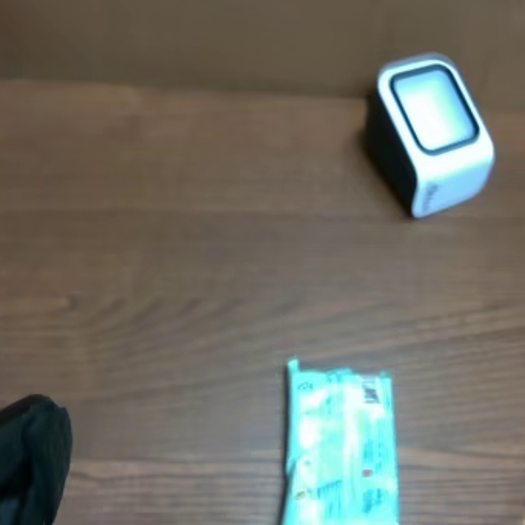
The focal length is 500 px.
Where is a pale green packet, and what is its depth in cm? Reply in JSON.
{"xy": [342, 479], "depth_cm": 32.6}
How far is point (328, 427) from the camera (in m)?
0.345
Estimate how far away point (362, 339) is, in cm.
40.9
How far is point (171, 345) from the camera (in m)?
0.387
